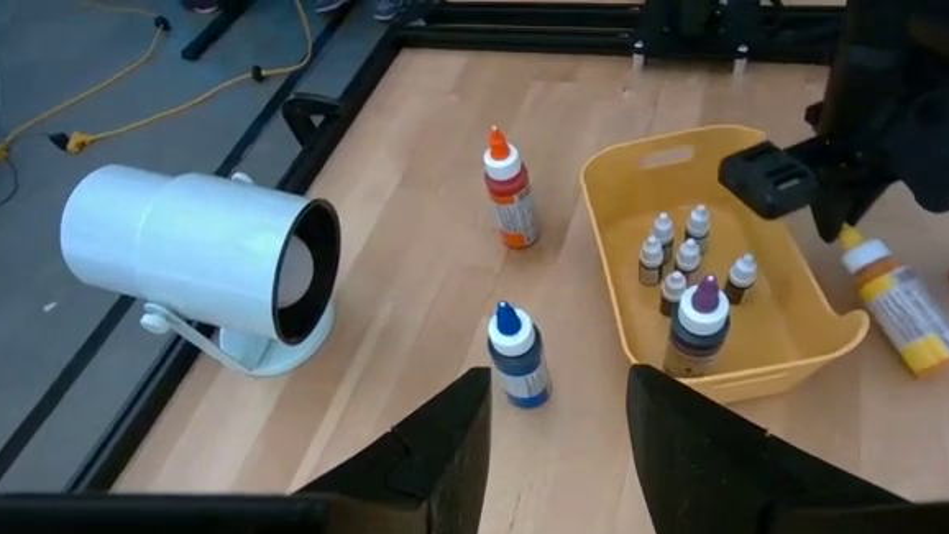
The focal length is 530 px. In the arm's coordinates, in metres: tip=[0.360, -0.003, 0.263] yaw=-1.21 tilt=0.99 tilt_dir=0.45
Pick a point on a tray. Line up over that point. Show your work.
Tray: at (641, 173)
Where the gripper would land: below the image
Offset right in the image ≈ 0.067 m
Offset up in the image ≈ 0.282 m
Image right, in the arm's axes = (cos(yaw), sin(yaw)) = (cos(-1.21), sin(-1.21)) = (0.353, -0.936)
Image up, in the arm's axes = (-sin(yaw), cos(yaw)) = (0.936, 0.353)
Move = offset right * image right + offset up * image up = 0.067 * (0.353, -0.936) + 0.282 * (0.936, 0.353) = (0.288, 0.037) m
Target = tip + move = (0.360, -0.003) + (0.288, 0.037) = (0.648, 0.034) m
Distance to move = sqrt(0.288^2 + 0.037^2) = 0.290 m
Lined up already (within 0.02 m)? 0.290 >= 0.02, so no
